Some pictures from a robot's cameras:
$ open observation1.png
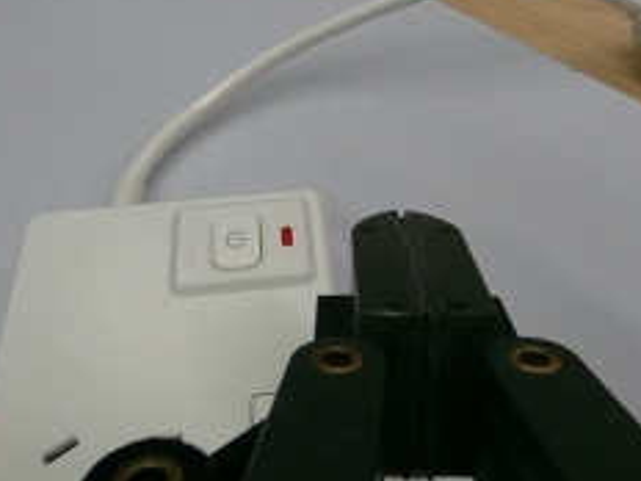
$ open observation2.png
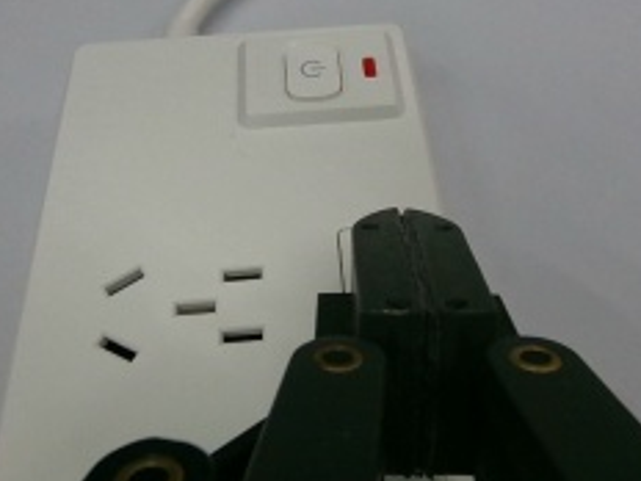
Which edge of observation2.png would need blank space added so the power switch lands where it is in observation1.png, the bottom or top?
top
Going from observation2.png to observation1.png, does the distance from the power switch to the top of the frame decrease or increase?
increase
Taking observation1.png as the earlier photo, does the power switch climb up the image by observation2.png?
yes
